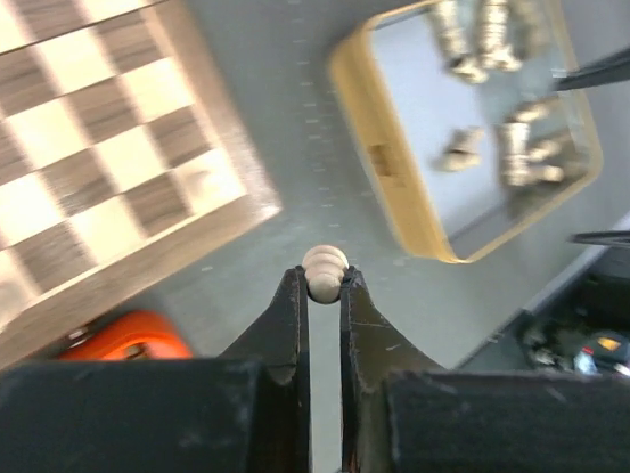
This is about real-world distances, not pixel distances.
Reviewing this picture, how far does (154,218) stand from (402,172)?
16.6cm

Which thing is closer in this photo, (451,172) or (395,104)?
(395,104)

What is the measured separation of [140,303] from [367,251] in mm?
169

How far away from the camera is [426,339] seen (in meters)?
0.38

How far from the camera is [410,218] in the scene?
0.33 metres

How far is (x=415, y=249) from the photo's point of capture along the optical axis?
347mm

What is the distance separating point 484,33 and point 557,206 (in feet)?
0.61

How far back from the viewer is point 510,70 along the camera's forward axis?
39.3 centimetres

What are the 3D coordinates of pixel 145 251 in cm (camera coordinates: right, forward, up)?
(-10.0, 26.3, -0.9)

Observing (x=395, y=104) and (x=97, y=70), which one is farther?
(x=395, y=104)

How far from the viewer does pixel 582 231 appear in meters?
0.46

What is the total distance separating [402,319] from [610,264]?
0.27m

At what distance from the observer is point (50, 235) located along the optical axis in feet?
0.80

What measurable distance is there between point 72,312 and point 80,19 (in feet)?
0.53

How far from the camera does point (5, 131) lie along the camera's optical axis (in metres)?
0.23

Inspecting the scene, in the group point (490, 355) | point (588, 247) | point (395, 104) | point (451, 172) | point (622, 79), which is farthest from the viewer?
point (588, 247)

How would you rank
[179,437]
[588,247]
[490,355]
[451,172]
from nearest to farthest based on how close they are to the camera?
[179,437], [451,172], [490,355], [588,247]

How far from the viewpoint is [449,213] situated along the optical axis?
0.38 m

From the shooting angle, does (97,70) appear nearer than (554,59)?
Yes

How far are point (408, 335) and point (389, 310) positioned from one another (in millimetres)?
30

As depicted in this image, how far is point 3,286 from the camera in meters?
0.24

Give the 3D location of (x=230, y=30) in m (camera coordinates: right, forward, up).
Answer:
(-0.057, 0.299, 0.140)

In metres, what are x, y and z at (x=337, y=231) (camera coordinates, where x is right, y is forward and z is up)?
(0.017, 0.341, 0.004)
